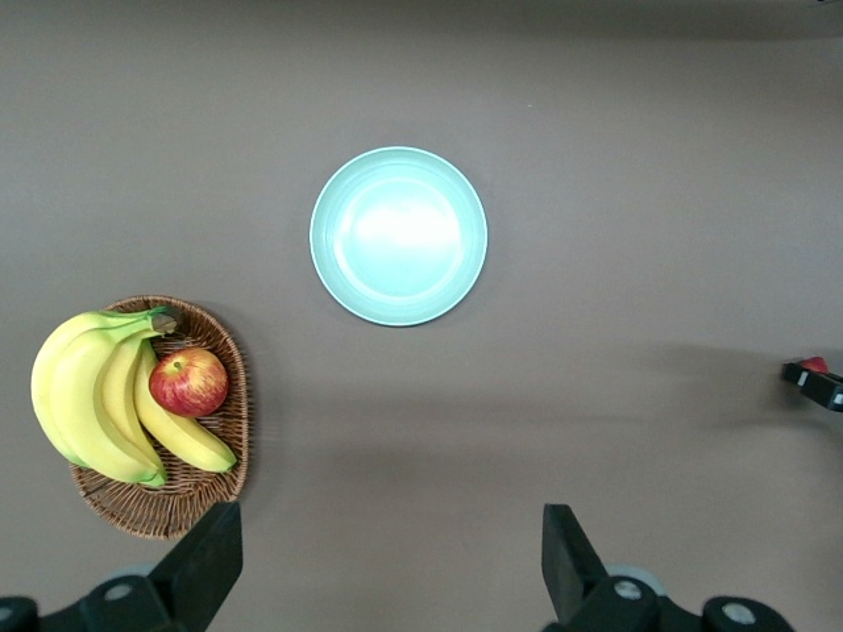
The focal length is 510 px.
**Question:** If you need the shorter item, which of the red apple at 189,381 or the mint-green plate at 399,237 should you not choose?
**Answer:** the mint-green plate

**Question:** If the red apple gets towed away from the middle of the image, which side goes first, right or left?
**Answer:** left

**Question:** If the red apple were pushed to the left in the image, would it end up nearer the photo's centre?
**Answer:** no

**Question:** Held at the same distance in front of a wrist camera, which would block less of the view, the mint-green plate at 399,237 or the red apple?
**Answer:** the red apple

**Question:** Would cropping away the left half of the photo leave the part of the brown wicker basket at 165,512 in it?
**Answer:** no

